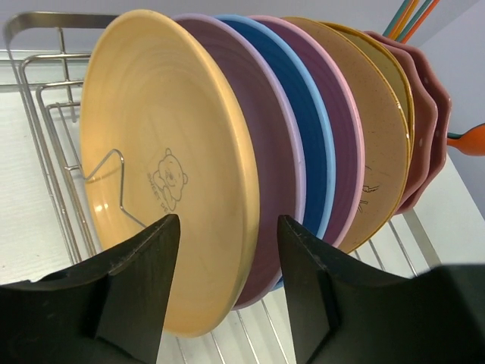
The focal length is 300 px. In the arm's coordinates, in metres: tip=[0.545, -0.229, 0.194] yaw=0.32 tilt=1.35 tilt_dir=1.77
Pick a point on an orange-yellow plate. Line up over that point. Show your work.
Orange-yellow plate: at (159, 104)
Spot straight below the gripper: (220, 226)
Gap right in the image ≈ -0.039 m
Gap up in the image ≈ 0.075 m
Image right, in the arm's axes = (cos(yaw), sin(yaw)) = (cos(0.32), sin(0.32)) = (0.949, 0.315)
Image up, in the arm's axes = (-sin(yaw), cos(yaw)) = (-0.315, 0.949)
Move = gap right * image right + gap up * image up = -0.039 * (0.949, 0.315) + 0.075 * (-0.315, 0.949) = (-0.061, 0.059) m
Target = tip + move = (0.545, -0.229) + (-0.061, 0.059) = (0.484, -0.170) m
Distance to move = sqrt((-0.061)^2 + 0.059^2) = 0.085 m
Lined up already (within 0.02 m)? 0.085 >= 0.02, so no
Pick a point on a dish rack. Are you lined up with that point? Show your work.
Dish rack: at (253, 334)
Spot straight below the gripper: (220, 226)
Gap right in the image ≈ 0.105 m
Gap up in the image ≈ -0.056 m
Image right, in the arm's axes = (cos(yaw), sin(yaw)) = (cos(0.32), sin(0.32)) = (0.949, 0.315)
Image up, in the arm's axes = (-sin(yaw), cos(yaw)) = (-0.315, 0.949)
Move = gap right * image right + gap up * image up = 0.105 * (0.949, 0.315) + (-0.056) * (-0.315, 0.949) = (0.117, -0.020) m
Target = tip + move = (0.545, -0.229) + (0.117, -0.020) = (0.662, -0.249) m
Distance to move = sqrt(0.117^2 + (-0.020)^2) = 0.119 m
Lined up (within 0.02 m)? 0.119 >= 0.02, so no
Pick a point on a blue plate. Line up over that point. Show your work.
Blue plate: at (295, 79)
Spot straight below the gripper: (220, 226)
Gap right in the image ≈ 0.018 m
Gap up in the image ≈ 0.066 m
Image right, in the arm's axes = (cos(yaw), sin(yaw)) = (cos(0.32), sin(0.32)) = (0.949, 0.315)
Image up, in the arm's axes = (-sin(yaw), cos(yaw)) = (-0.315, 0.949)
Move = gap right * image right + gap up * image up = 0.018 * (0.949, 0.315) + 0.066 * (-0.315, 0.949) = (-0.004, 0.068) m
Target = tip + move = (0.545, -0.229) + (-0.004, 0.068) = (0.541, -0.161) m
Distance to move = sqrt((-0.004)^2 + 0.068^2) = 0.068 m
Lined up already (within 0.02 m)? 0.068 >= 0.02, so no
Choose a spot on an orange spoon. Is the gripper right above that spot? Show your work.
Orange spoon: at (470, 143)
Spot straight below the gripper: (220, 226)
Gap right in the image ≈ 0.246 m
Gap up in the image ≈ 0.110 m
Image right, in the arm's axes = (cos(yaw), sin(yaw)) = (cos(0.32), sin(0.32)) = (0.949, 0.315)
Image up, in the arm's axes = (-sin(yaw), cos(yaw)) = (-0.315, 0.949)
Move = gap right * image right + gap up * image up = 0.246 * (0.949, 0.315) + 0.110 * (-0.315, 0.949) = (0.199, 0.182) m
Target = tip + move = (0.545, -0.229) + (0.199, 0.182) = (0.744, -0.047) m
Distance to move = sqrt(0.199^2 + 0.182^2) = 0.270 m
Lined up (within 0.02 m)? 0.270 >= 0.02, so no
